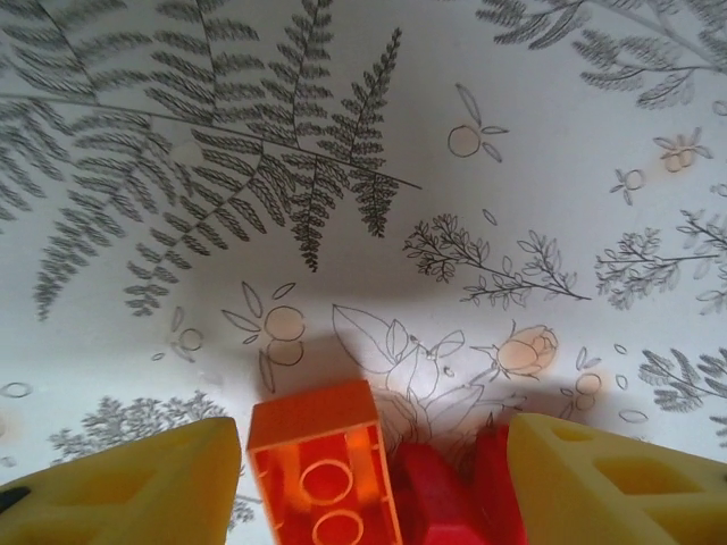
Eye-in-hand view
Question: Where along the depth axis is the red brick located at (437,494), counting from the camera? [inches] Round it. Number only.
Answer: 5

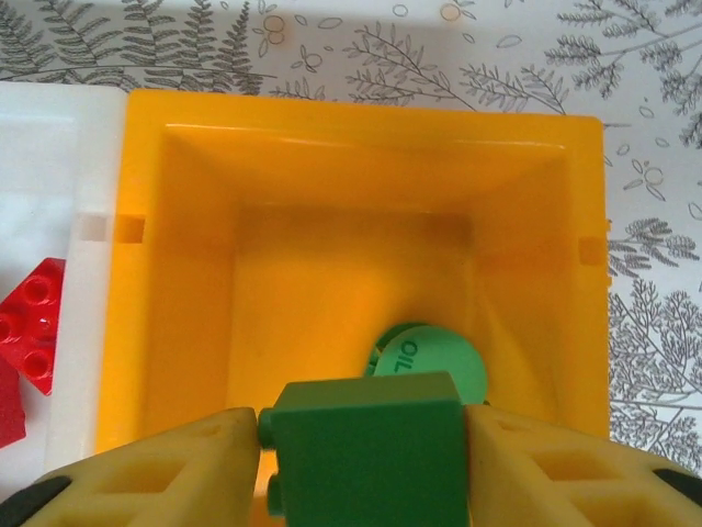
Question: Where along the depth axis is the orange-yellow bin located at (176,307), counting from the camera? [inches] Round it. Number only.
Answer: 5

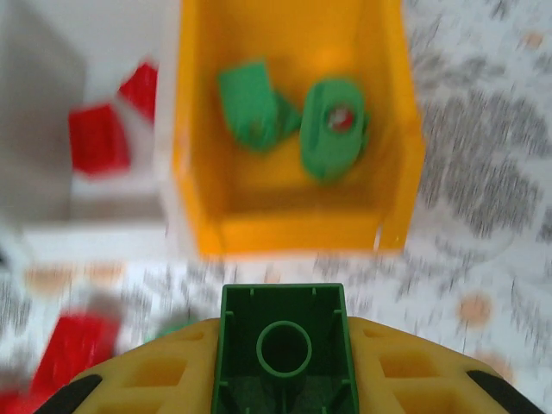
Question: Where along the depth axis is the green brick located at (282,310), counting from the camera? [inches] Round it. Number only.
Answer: 4

